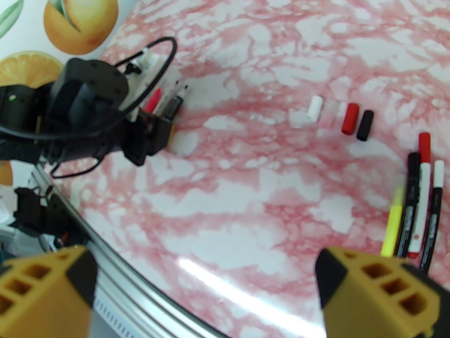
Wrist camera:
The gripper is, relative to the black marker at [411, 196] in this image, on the left.
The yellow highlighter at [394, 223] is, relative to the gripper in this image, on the right.
